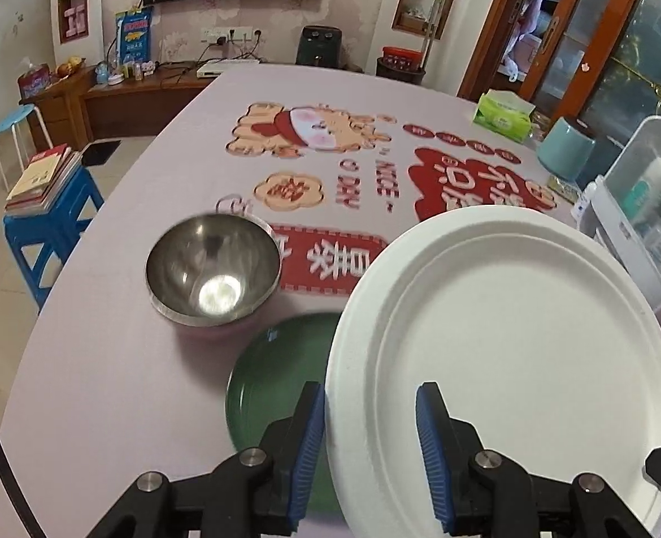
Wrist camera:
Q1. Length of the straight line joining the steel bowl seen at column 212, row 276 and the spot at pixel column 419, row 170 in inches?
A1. approx 14.8 in

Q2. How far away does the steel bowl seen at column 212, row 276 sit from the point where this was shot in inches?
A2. It's about 12.0 in away.

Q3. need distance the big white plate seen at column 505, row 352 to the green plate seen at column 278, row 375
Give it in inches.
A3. Roughly 7.7 in.

